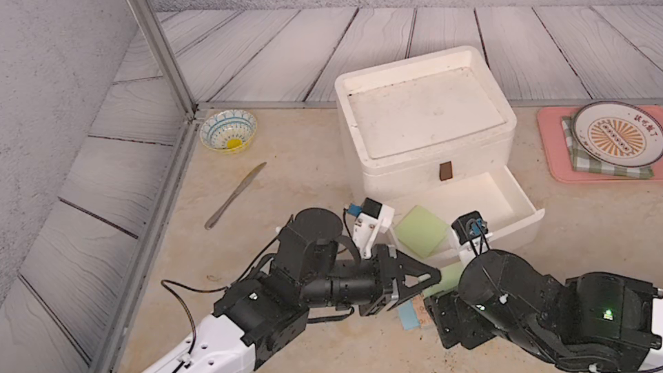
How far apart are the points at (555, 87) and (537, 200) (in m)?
0.321
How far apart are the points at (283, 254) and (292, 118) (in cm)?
68.8
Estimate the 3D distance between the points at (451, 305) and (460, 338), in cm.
3.9
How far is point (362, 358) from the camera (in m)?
0.863
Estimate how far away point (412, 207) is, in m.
0.946
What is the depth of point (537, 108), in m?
1.231
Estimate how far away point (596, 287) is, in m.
0.487
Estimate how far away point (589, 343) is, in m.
0.464
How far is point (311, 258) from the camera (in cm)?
57.8
